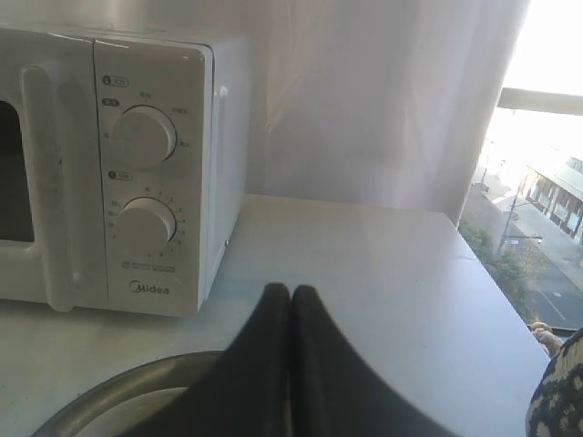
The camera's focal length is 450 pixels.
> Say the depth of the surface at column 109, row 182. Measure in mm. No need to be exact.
356 mm
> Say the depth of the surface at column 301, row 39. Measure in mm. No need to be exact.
727 mm
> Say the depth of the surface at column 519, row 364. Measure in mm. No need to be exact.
410 mm
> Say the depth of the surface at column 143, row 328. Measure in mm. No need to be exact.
416 mm
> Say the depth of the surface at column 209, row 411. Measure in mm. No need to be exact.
63 mm
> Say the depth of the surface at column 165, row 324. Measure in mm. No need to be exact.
422 mm
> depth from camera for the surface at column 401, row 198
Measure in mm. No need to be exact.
816 mm
